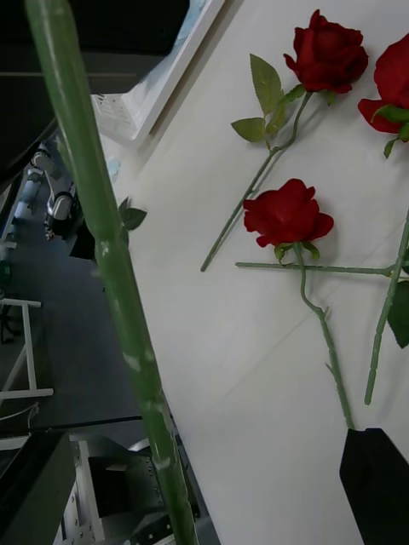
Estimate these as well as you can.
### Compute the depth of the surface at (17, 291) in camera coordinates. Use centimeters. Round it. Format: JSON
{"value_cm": 429}

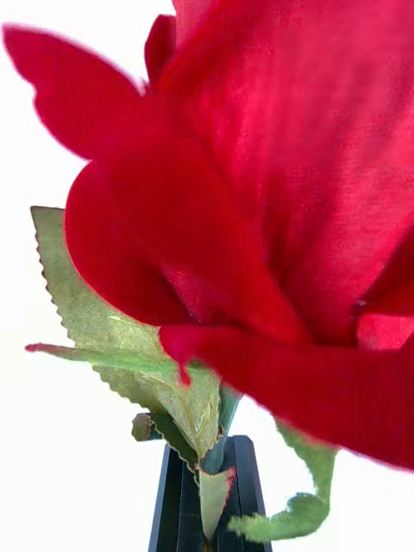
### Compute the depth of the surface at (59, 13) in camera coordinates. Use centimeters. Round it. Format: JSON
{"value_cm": 19}

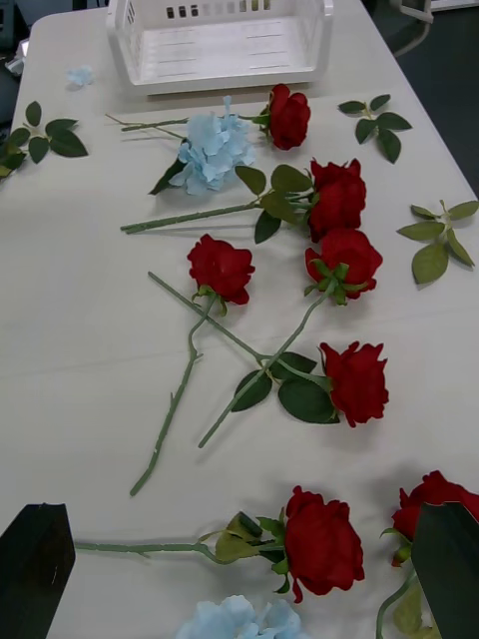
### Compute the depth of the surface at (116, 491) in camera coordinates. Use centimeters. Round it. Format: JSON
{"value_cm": 41}

